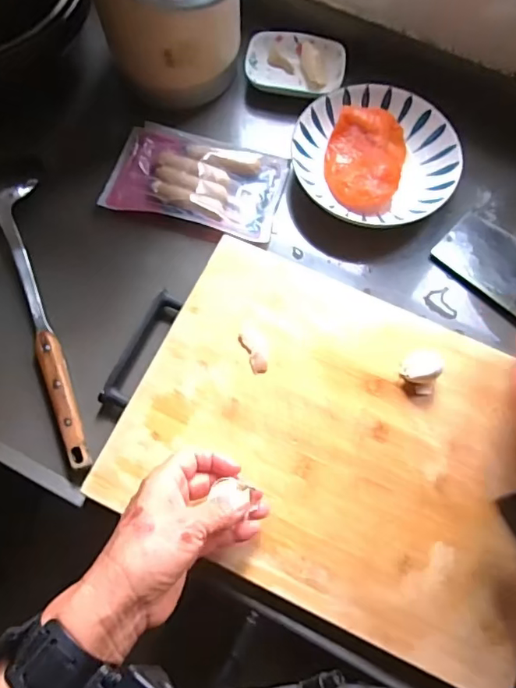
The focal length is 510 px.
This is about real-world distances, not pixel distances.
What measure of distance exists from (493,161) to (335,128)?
0.203 m

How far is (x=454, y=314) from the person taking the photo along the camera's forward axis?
529 millimetres

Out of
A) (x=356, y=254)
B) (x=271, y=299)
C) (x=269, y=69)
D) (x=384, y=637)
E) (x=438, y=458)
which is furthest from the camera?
(x=269, y=69)

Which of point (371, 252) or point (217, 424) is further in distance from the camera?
point (371, 252)

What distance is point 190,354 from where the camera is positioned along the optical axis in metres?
0.479

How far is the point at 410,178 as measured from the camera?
56.1 centimetres

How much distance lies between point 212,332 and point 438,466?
0.236 m

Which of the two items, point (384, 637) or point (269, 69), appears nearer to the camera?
point (384, 637)

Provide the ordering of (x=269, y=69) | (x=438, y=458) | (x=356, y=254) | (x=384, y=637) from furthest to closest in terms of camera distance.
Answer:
1. (x=269, y=69)
2. (x=356, y=254)
3. (x=438, y=458)
4. (x=384, y=637)

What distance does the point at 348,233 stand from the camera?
0.546m

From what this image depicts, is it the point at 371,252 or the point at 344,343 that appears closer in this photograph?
the point at 344,343

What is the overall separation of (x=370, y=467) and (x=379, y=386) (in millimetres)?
74

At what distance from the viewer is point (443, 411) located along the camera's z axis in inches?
18.40

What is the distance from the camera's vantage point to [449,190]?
0.527m

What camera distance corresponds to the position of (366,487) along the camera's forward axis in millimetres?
441

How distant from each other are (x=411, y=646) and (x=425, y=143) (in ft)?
1.617

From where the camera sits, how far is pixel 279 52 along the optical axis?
612mm

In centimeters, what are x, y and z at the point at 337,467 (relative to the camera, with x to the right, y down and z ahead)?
(7.0, 10.8, 44.7)

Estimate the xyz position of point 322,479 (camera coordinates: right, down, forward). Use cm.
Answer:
(5.6, 11.7, 44.4)

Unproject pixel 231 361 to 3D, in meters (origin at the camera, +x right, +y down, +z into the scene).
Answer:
(-0.024, 0.016, 0.477)

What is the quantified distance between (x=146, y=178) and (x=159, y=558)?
15.69 inches

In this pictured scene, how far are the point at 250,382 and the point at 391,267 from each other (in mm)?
201

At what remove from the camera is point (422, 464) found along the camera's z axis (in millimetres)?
451
